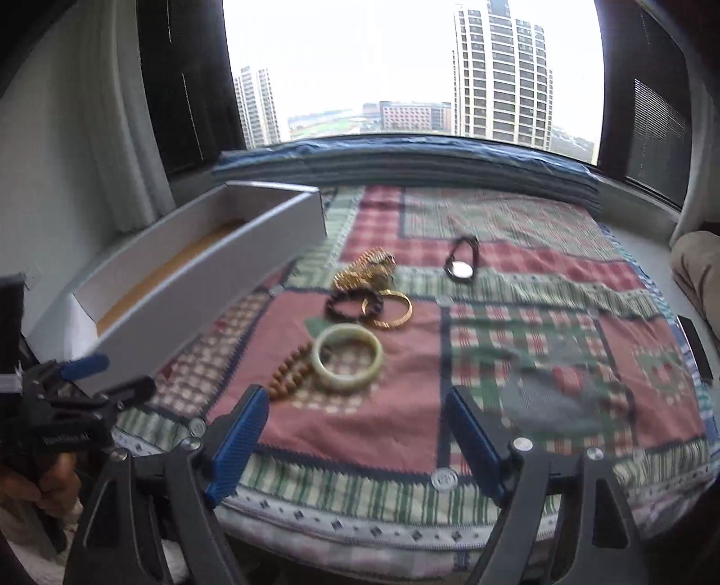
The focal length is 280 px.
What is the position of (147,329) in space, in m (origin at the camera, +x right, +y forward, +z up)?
(-0.263, 0.277, -0.023)

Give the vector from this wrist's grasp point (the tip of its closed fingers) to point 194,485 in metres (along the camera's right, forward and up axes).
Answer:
(-0.045, -0.075, -0.011)

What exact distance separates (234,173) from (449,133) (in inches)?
26.83

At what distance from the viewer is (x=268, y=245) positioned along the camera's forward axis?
1.329ft

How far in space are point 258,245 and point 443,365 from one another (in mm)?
305

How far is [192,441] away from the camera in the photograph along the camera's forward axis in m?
0.072

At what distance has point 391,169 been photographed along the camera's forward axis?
0.650m

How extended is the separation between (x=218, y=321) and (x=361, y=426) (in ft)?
0.853

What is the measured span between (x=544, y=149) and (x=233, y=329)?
38.54 inches

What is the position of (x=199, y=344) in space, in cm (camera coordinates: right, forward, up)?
(-21.7, 33.7, -4.7)

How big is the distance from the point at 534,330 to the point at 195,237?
69.9 centimetres

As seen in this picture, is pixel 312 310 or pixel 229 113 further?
pixel 229 113

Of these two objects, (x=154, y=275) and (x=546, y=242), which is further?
(x=154, y=275)

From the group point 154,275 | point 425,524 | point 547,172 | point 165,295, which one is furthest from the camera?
point 547,172

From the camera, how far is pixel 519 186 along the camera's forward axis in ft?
1.907

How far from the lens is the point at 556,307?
32.4 cm

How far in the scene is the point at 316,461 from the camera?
220 millimetres

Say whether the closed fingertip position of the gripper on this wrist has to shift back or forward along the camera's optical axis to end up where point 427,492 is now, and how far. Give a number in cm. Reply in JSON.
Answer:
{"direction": "forward", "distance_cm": 6.2}

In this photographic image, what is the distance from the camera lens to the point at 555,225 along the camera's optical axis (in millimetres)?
492

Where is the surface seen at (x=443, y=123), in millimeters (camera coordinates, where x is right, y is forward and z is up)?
(266, 672, 575)

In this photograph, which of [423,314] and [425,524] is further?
[423,314]

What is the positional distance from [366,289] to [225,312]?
0.697 ft

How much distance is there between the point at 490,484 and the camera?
66 mm

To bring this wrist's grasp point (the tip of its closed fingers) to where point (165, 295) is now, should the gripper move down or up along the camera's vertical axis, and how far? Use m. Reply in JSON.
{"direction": "up", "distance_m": 0.056}

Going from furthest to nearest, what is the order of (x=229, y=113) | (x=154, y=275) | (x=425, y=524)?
(x=229, y=113) → (x=154, y=275) → (x=425, y=524)

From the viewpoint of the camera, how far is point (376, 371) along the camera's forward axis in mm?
284

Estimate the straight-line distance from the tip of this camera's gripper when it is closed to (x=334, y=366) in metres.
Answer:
0.175
